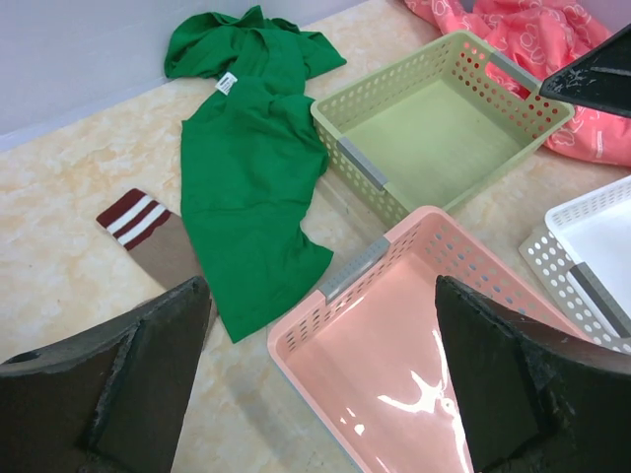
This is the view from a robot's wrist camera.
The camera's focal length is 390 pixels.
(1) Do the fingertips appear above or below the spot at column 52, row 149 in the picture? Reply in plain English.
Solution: The fingertips appear below the spot at column 52, row 149 in the picture.
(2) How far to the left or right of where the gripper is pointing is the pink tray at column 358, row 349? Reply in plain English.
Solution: Just about 3.6 cm right.
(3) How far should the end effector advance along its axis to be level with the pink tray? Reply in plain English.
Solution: Looks like 8.2 cm.
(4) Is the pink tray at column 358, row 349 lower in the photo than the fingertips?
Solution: Yes.
